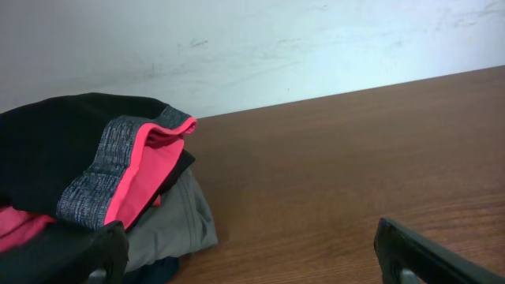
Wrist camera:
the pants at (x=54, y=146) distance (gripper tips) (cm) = 22.5
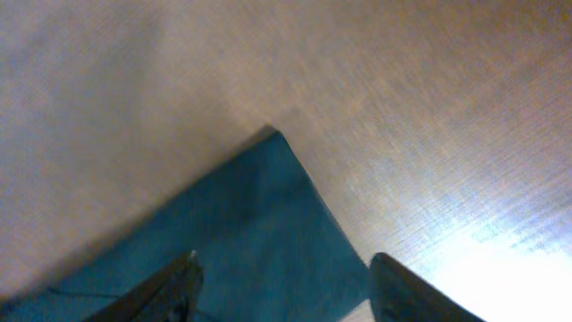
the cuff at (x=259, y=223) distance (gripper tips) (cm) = 9.6
